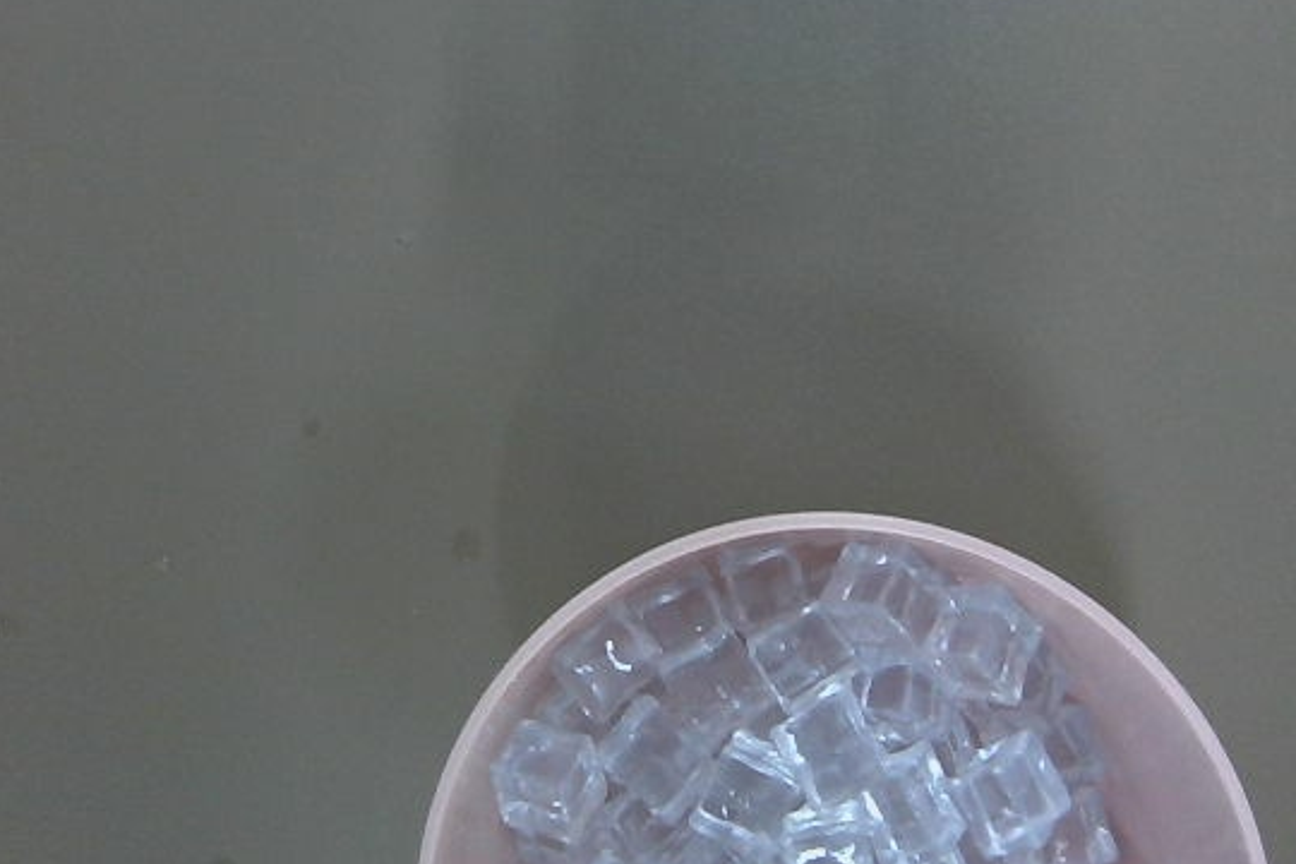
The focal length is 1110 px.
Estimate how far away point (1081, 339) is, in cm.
35.5
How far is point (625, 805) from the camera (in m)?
0.303
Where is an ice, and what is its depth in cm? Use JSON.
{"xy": [550, 783], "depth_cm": 29.5}
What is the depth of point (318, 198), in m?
0.372
